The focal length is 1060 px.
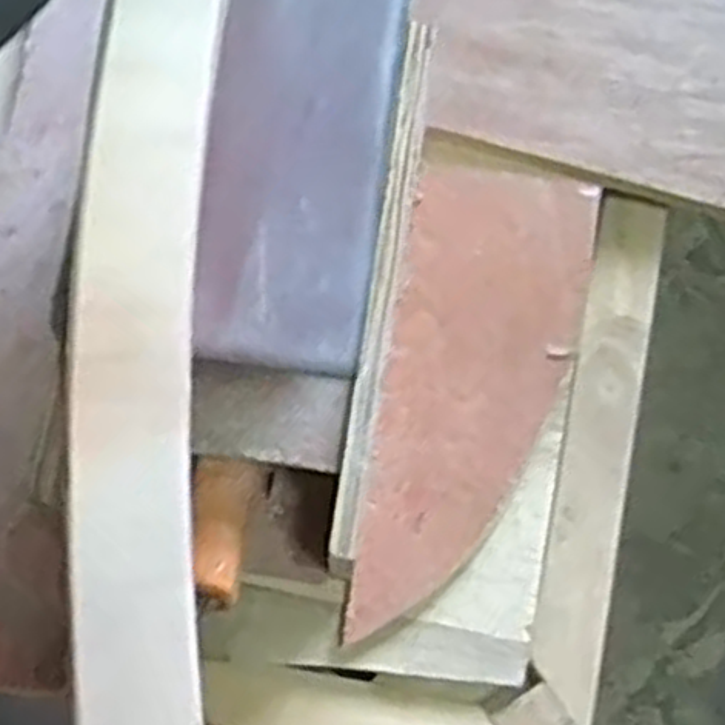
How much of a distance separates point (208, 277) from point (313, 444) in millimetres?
103

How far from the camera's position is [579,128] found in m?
0.60

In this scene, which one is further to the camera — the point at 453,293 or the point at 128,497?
the point at 453,293

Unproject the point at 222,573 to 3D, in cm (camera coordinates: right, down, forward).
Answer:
(-6.0, 9.1, 45.4)

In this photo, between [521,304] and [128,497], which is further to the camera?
[521,304]

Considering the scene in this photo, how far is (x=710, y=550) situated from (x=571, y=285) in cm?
46.9

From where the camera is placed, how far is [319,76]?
40.0cm

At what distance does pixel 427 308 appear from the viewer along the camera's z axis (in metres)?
0.57

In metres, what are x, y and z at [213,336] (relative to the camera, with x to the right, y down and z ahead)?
(-0.052, -0.009, 0.375)

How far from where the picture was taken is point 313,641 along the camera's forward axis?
0.54 meters

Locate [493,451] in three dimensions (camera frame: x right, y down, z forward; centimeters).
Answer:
(6.8, 4.6, 54.9)

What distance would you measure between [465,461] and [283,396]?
13.0 centimetres

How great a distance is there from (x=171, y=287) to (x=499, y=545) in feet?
0.87

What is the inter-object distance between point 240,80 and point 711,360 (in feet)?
2.28

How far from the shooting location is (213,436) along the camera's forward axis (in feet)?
1.50

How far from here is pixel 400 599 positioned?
20.87 inches

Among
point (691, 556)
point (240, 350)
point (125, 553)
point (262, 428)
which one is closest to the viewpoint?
point (125, 553)

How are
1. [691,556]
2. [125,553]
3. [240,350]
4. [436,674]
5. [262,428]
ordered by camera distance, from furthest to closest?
[691,556], [436,674], [262,428], [240,350], [125,553]

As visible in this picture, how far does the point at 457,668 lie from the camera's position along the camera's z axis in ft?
1.77

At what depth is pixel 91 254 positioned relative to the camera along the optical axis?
1.152 feet

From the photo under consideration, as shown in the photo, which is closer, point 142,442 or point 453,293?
point 142,442

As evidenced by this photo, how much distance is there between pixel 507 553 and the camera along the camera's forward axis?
548 mm

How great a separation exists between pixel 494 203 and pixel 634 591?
49.5 cm
